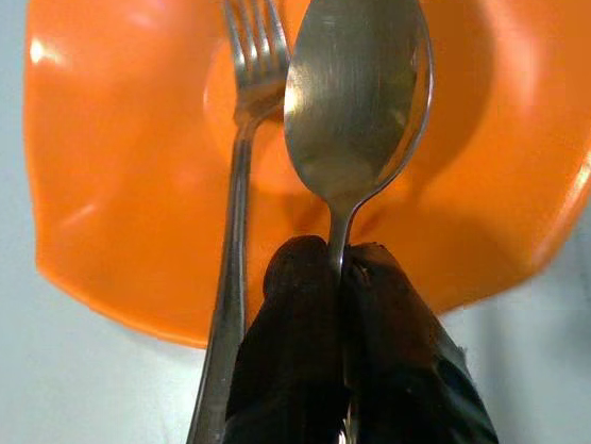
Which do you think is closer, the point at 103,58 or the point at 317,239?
the point at 317,239

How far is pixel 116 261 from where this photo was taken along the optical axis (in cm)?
15.1

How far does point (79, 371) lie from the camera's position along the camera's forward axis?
214 mm

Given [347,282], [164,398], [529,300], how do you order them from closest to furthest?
[347,282], [529,300], [164,398]

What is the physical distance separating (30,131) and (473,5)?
0.16m

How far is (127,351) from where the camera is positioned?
20.1 cm

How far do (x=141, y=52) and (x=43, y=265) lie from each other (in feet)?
0.30

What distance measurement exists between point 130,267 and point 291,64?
9.0 centimetres

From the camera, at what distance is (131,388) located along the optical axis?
199mm

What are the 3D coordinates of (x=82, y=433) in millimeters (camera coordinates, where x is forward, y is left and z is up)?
(212, 106, -105)

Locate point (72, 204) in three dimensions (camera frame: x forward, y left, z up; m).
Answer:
(0.158, 0.082, 0.006)

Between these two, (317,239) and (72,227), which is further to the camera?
(72,227)

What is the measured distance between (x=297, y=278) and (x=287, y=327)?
1.4 centimetres

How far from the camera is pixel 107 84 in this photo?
17.1 cm

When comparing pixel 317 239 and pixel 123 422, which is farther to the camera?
pixel 123 422

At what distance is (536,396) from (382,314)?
0.10 meters

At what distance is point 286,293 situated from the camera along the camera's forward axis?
7.6 centimetres

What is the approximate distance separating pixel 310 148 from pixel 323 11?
0.03m

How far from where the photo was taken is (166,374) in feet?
0.63

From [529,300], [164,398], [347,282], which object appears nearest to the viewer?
[347,282]

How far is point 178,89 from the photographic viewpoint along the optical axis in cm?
18.1

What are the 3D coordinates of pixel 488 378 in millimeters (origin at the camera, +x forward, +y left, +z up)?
(138, -62, -51)

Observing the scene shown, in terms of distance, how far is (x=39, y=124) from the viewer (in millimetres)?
159
